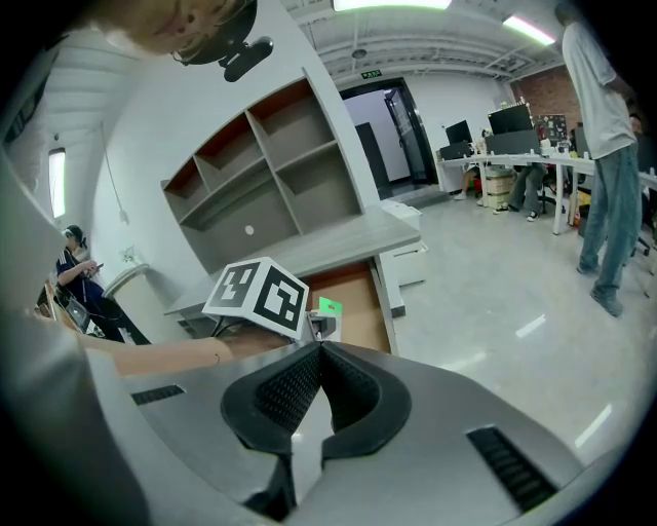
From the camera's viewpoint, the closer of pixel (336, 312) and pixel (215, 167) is pixel (336, 312).
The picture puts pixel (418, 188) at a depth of 2.72 m.
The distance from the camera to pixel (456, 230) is 1.48 m.
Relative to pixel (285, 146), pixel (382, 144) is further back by 2.28 m.
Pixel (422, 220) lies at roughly 2.05 m from the camera.
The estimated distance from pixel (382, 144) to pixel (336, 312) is 3.91 m.
